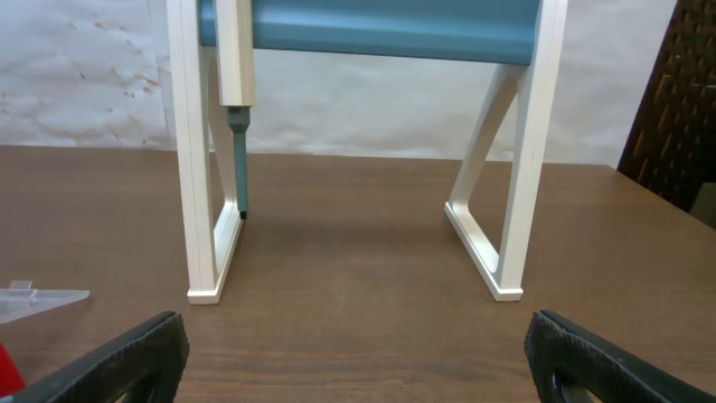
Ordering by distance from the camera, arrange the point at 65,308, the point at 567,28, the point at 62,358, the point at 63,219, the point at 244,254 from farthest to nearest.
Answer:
1. the point at 567,28
2. the point at 63,219
3. the point at 244,254
4. the point at 65,308
5. the point at 62,358

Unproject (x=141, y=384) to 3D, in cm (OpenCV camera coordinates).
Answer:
(-4.9, 4.2, 8.3)

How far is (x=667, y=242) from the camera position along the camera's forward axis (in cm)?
45.4

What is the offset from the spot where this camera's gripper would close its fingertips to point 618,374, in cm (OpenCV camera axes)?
(4.8, 0.1, -3.3)

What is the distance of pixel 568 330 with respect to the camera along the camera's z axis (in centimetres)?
8.3

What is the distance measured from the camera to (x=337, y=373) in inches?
10.65

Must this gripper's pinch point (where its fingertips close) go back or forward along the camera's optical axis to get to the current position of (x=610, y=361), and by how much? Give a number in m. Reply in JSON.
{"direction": "back", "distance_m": 0.030}

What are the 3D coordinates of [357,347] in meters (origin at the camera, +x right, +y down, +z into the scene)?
(0.001, 0.115, 0.292)

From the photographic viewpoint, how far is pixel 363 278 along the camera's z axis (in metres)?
0.364

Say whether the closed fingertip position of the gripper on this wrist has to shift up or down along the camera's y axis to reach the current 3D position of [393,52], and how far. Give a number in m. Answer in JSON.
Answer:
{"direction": "up", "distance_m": 0.142}

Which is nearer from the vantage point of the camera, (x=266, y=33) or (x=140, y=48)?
(x=266, y=33)

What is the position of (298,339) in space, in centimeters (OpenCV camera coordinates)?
(-4.6, 11.0, 29.5)

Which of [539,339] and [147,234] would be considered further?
[147,234]

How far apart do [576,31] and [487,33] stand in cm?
40.4

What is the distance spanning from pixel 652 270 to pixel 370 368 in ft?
1.137

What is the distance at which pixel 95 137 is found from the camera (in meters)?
0.581

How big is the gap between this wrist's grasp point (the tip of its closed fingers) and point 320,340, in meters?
0.214

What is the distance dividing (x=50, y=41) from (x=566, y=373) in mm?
700

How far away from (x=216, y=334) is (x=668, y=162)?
86.2 centimetres

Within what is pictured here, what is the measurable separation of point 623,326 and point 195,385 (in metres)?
0.363

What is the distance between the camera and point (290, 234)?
0.419 meters

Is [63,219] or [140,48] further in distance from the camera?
[140,48]

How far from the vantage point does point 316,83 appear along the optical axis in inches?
22.48

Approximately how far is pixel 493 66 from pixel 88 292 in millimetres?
602

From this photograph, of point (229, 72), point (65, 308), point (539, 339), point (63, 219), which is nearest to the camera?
point (539, 339)

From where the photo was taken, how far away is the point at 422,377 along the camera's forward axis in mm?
272

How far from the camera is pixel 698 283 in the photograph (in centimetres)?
38.8
